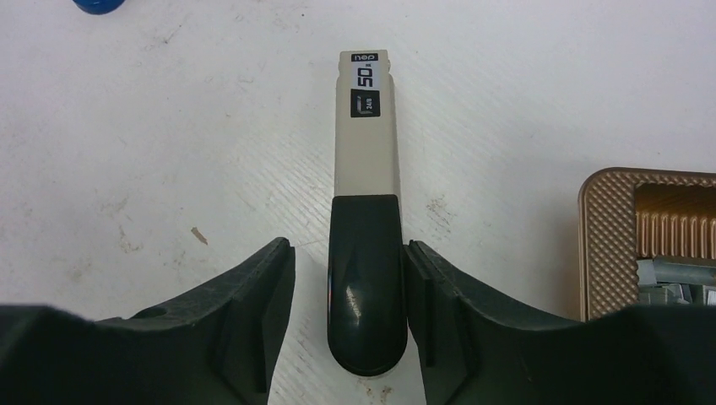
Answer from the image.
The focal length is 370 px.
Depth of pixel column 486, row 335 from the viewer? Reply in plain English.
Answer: Pixel column 486, row 335 appears at a camera distance of 2.3 inches.
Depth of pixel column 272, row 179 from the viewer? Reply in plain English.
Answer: Pixel column 272, row 179 appears at a camera distance of 8.0 inches.
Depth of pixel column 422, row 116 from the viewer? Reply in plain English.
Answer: Pixel column 422, row 116 appears at a camera distance of 8.0 inches.
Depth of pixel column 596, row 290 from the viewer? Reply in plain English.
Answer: Pixel column 596, row 290 appears at a camera distance of 5.3 inches.
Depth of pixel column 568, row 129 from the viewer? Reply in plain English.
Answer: Pixel column 568, row 129 appears at a camera distance of 7.8 inches.
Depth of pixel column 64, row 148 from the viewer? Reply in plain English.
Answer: Pixel column 64, row 148 appears at a camera distance of 8.5 inches.
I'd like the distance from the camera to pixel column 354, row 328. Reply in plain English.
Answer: The distance from the camera to pixel column 354, row 328 comes out to 4.7 inches.
